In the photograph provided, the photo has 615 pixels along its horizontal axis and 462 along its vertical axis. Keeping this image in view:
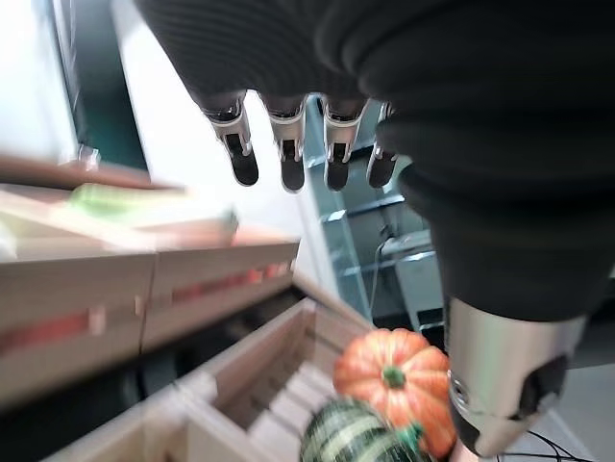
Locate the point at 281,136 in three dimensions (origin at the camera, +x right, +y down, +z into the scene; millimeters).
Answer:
(-16, -57, 150)

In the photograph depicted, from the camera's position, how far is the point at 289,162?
0.164m

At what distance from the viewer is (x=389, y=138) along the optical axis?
67mm

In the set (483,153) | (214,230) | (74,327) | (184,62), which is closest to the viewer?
(483,153)

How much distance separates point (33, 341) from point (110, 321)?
0.204 feet

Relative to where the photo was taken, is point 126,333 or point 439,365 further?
point 439,365

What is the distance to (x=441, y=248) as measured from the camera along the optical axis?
67 mm

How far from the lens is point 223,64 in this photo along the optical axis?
0.075 m

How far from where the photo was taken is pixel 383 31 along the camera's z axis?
0.163 feet

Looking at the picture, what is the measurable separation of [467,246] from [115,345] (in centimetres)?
33.8

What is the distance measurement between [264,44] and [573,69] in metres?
0.056

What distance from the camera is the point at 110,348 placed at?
0.956ft

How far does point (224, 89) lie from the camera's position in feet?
0.277

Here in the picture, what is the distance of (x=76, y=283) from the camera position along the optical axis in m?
0.246

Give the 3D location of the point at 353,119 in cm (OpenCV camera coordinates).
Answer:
(1.8, -6.2, 14.2)

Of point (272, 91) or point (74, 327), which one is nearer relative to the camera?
point (272, 91)

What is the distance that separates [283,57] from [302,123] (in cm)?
8.3

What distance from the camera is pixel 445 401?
522 millimetres

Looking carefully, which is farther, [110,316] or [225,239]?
[225,239]

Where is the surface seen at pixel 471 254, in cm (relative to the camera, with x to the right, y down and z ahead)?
(3.2, 0.1, 6.1)

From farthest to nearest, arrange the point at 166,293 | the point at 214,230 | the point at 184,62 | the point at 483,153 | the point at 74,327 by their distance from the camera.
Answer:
the point at 214,230 → the point at 166,293 → the point at 74,327 → the point at 184,62 → the point at 483,153

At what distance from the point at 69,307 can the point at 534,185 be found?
311 millimetres

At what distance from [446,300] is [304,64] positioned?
66mm
